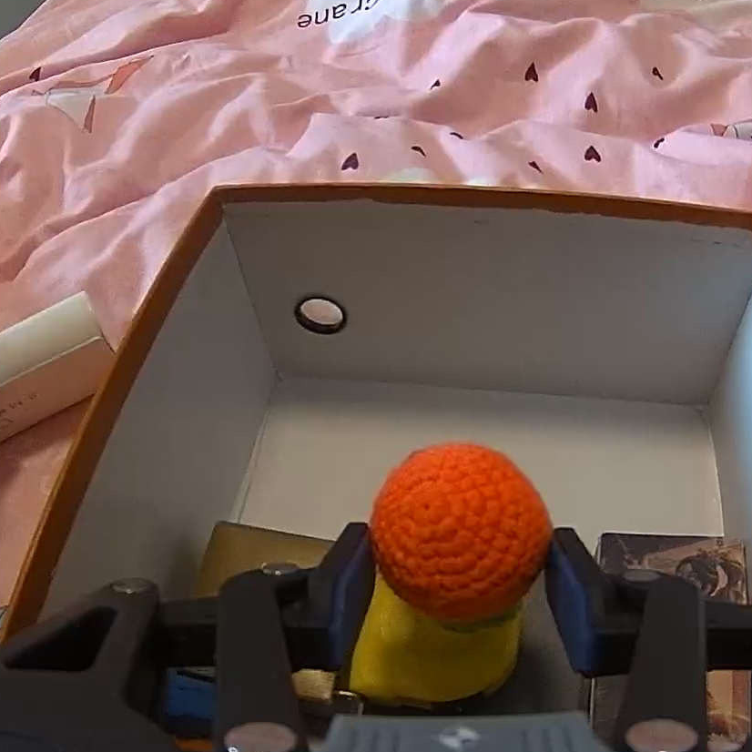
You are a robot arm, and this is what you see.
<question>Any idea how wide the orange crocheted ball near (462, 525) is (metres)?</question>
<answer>0.035 m</answer>
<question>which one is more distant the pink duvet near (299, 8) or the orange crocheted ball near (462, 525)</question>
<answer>The pink duvet</answer>
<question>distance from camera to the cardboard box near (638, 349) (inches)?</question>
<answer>11.3 in</answer>
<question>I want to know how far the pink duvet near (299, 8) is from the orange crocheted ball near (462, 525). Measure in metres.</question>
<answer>0.603 m</answer>
